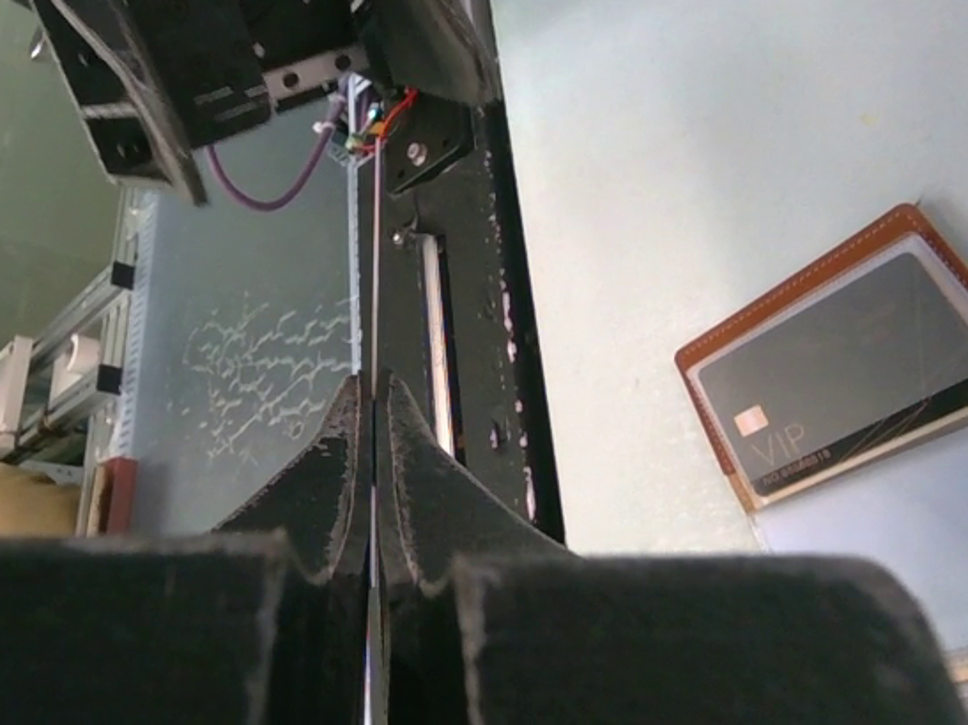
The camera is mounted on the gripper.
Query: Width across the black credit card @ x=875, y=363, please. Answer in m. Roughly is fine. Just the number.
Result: 0.05
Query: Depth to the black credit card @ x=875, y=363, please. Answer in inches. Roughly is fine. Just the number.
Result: 10
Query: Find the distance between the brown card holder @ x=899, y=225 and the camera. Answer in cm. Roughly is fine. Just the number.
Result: 26
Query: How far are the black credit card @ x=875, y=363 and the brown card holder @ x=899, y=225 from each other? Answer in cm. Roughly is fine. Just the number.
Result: 5
